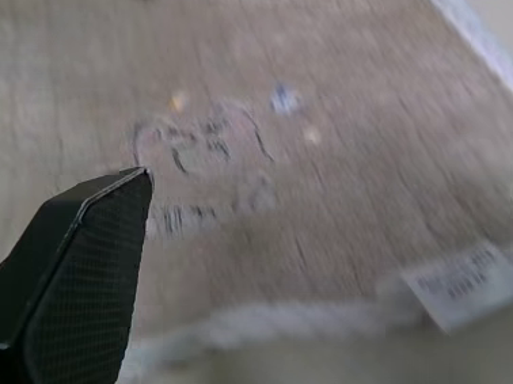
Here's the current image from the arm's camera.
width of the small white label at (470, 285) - 1.7 centimeters
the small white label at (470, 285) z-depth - 13.7 centimeters
